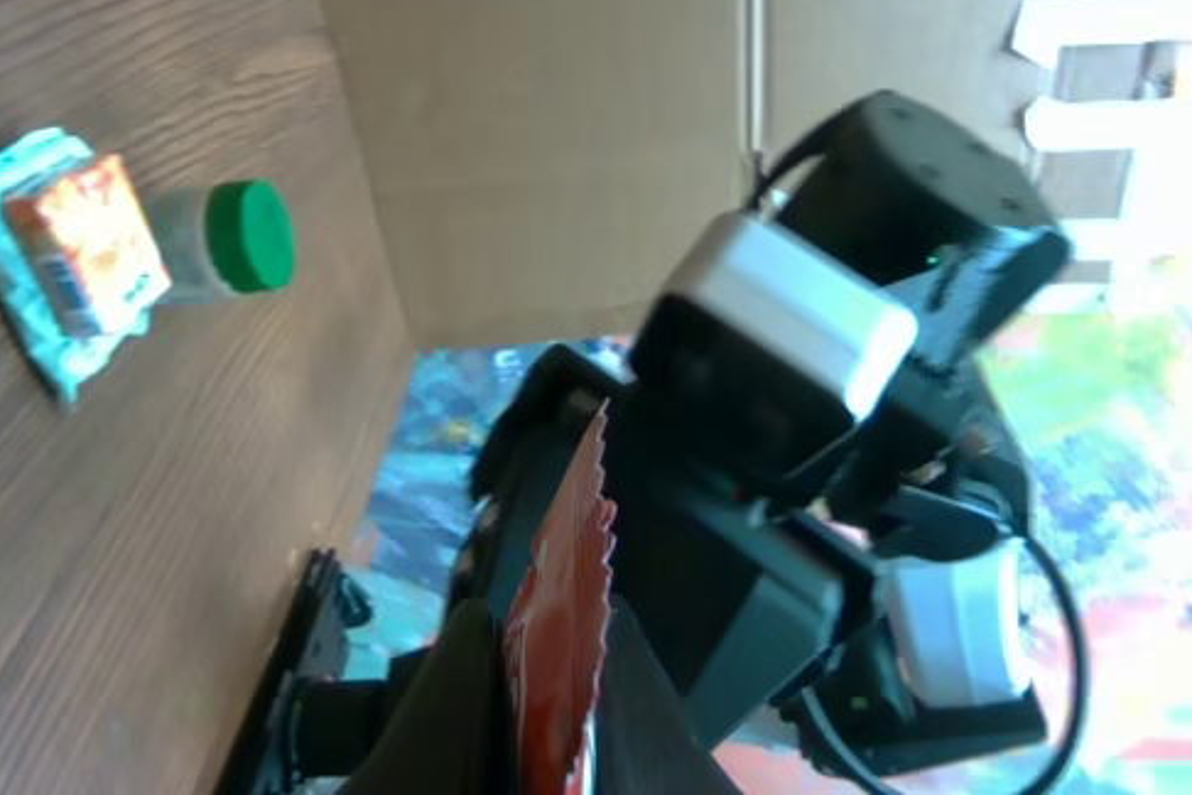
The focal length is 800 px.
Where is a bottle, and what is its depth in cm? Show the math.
Location: (219, 226)
Opposite edges: (214, 186), (230, 295)
Size in the image = √((230 - 214)² + (295 - 186)²) = 110 px
Physical size ≈ 6.2 cm
Distance = focal length · physical size / size in the image = 800 · 6.2 / 110 = 45.1 cm
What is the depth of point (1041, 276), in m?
0.22
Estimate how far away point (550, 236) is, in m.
0.92
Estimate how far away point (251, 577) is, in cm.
56.8
